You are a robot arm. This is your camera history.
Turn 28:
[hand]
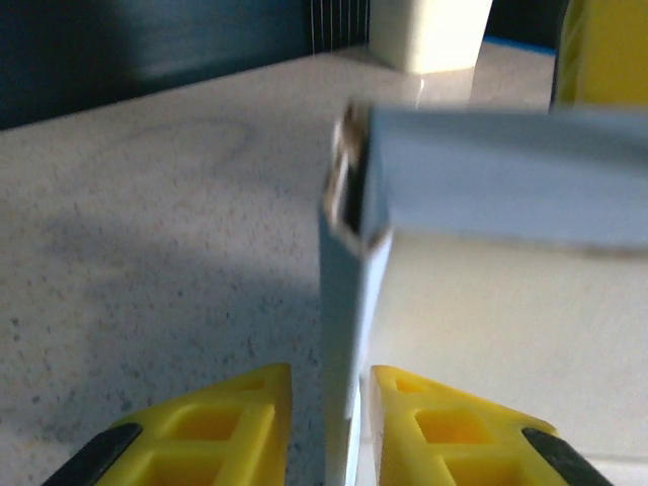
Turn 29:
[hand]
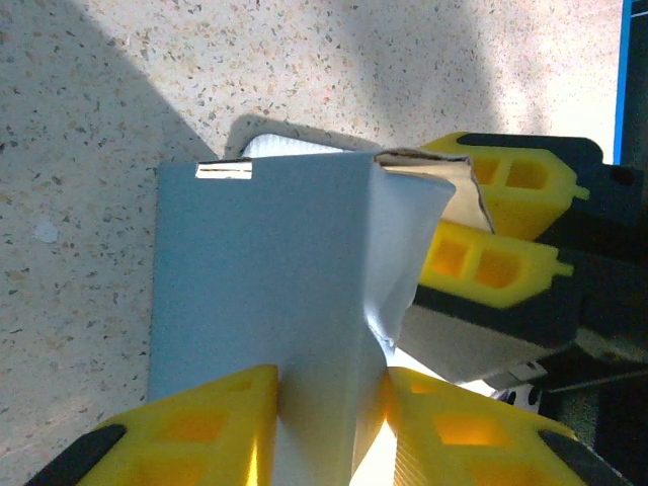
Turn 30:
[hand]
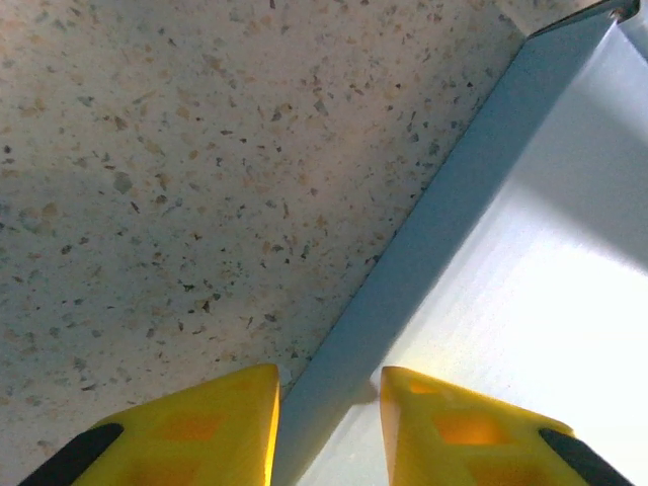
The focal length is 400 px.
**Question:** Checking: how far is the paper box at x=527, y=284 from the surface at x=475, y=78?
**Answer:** approx. 0.060 m

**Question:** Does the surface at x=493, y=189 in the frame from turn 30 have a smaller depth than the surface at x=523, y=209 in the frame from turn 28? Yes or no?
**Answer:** no

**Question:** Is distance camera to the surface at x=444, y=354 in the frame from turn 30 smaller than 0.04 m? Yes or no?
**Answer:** no

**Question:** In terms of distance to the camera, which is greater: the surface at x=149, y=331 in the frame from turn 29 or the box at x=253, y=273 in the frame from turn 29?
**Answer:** the surface at x=149, y=331 in the frame from turn 29

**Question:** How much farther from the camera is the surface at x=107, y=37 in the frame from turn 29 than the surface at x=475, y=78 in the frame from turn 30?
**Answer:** 0.037 m

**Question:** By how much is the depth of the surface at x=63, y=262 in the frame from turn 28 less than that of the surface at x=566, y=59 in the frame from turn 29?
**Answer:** 0.180 m

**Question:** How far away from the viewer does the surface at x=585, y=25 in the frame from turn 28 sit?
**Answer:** approx. 0.085 m

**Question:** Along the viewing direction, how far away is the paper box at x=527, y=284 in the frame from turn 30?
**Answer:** approx. 0.101 m

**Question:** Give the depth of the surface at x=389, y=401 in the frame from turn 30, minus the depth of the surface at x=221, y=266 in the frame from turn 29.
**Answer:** -0.035 m

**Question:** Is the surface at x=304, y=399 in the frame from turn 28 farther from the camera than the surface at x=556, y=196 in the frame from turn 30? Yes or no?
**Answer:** yes

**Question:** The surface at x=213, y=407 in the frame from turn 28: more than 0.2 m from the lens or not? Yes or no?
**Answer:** no

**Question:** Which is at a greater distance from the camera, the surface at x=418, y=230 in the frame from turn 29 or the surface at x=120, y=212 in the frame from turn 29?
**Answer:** the surface at x=120, y=212 in the frame from turn 29

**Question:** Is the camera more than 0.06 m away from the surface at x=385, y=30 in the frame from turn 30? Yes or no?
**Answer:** yes

